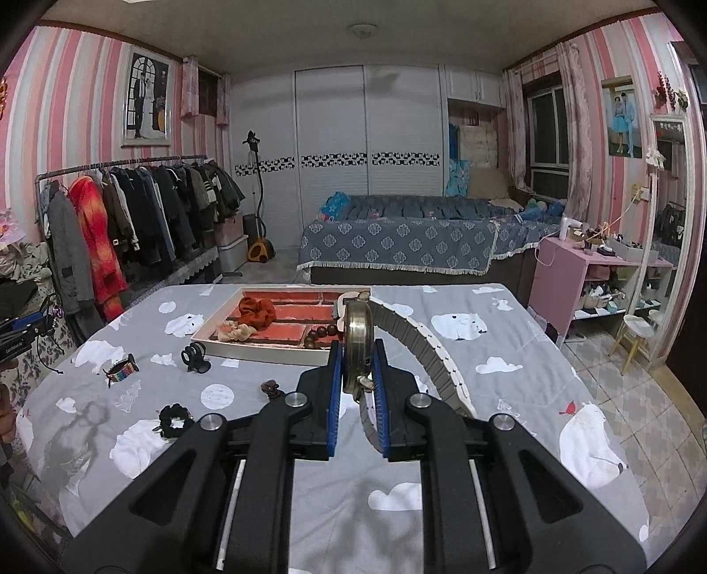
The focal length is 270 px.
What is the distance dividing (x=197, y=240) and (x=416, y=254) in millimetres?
1825

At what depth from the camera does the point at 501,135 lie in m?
3.03

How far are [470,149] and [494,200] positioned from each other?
0.81 metres

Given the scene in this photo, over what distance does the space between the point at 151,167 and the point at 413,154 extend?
3.02 m

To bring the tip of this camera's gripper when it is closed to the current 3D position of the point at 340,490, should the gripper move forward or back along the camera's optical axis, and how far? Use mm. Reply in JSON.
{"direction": "forward", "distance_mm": 92}

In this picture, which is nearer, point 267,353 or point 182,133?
point 267,353

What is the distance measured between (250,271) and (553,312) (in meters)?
2.96

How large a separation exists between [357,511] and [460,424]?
23.2cm

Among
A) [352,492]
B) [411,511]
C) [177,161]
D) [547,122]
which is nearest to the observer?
[411,511]

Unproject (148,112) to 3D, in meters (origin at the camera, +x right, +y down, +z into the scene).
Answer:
(-1.910, -1.571, 1.626)

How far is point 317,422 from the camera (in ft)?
0.22

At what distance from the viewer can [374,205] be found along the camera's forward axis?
3.18 m

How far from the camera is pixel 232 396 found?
14.02 inches

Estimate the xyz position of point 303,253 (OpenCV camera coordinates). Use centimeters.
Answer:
(-31.4, -17.4, 170.8)

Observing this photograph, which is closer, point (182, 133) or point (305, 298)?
point (305, 298)

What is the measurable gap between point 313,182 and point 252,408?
3497 millimetres

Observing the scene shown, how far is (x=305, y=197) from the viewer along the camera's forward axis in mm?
3549

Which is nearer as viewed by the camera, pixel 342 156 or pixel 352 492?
pixel 352 492

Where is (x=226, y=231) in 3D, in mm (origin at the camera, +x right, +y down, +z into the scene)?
(-1423, -560, 2797)

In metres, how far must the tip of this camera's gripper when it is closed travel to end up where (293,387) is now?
0.29

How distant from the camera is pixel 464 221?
65.32 inches

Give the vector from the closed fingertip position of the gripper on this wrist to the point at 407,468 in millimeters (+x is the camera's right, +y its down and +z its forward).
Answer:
(58, 167, 112)

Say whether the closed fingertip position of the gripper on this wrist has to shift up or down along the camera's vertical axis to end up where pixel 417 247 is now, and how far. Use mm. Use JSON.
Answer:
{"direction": "up", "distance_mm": 244}

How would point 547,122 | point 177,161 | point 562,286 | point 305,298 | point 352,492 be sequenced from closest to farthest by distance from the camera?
point 352,492, point 305,298, point 562,286, point 177,161, point 547,122

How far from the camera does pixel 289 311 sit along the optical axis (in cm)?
59.9

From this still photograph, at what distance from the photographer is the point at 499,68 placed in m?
2.46

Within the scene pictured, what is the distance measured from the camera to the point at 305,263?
172.5 centimetres
